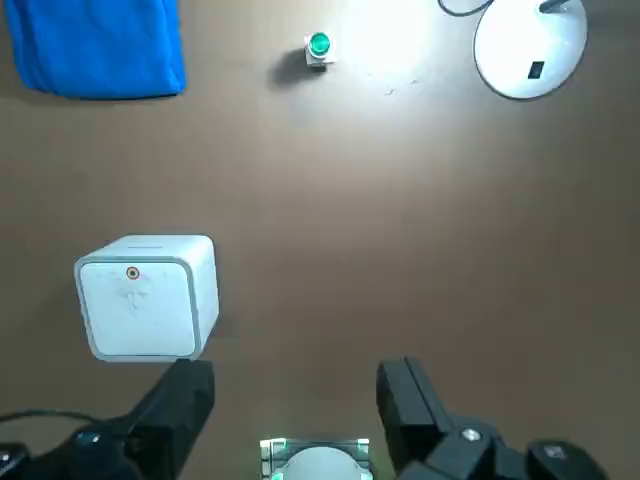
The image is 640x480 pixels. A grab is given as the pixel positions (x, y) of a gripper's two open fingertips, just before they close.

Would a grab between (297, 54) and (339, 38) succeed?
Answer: Yes

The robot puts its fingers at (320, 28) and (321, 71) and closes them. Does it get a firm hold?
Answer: Yes

